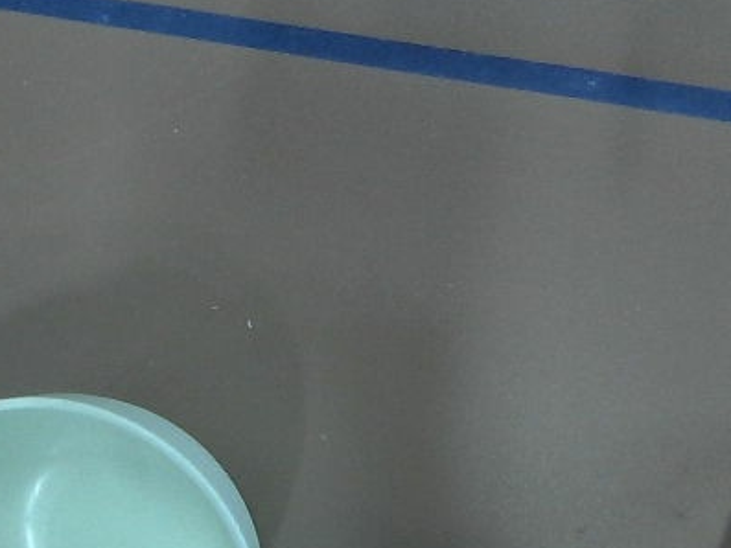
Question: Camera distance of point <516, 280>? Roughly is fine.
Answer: Roughly 29 cm

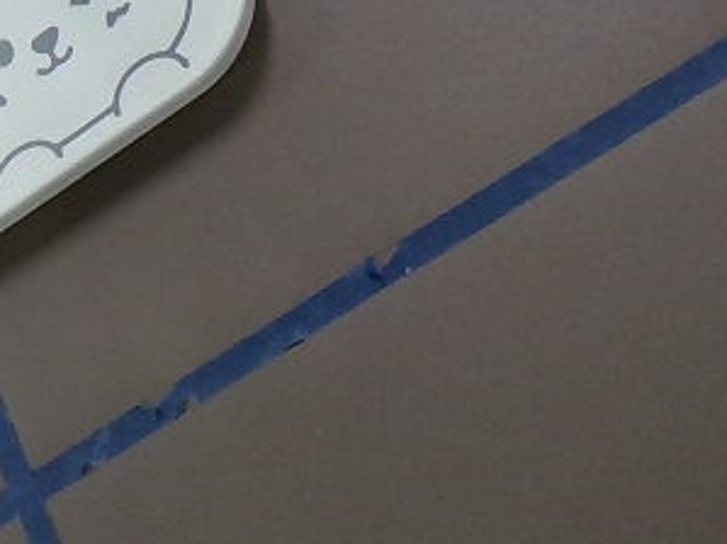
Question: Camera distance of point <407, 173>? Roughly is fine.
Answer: Roughly 32 cm

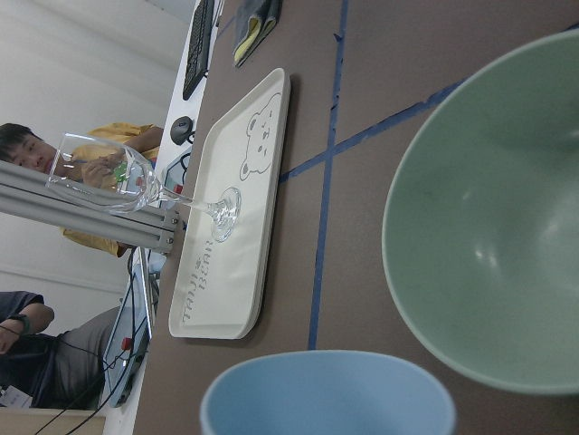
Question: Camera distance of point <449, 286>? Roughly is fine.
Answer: Roughly 20 cm

